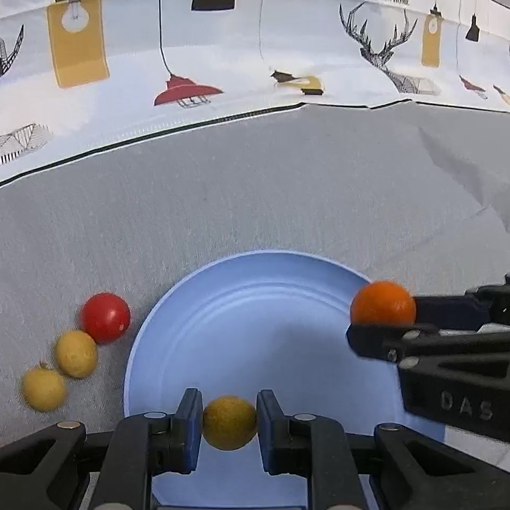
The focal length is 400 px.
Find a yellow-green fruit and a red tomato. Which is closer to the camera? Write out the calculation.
Yellow-green fruit: at (228, 416), depth ≈ 13.7 cm
Red tomato: at (104, 316), depth ≈ 22.7 cm
Compare the depths: 13.7 < 22.7
Closer: yellow-green fruit
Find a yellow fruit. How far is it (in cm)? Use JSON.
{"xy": [43, 385], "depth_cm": 20.0}
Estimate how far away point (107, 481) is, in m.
0.07
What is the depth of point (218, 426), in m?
0.14
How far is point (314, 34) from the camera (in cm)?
45.7
